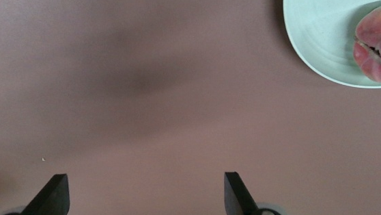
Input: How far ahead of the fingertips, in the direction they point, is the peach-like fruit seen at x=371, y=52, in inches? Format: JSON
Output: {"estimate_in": 4.0}
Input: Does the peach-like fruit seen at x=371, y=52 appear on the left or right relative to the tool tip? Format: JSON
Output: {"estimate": "right"}
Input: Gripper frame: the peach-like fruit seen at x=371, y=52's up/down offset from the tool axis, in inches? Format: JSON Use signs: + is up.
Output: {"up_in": 3.0}
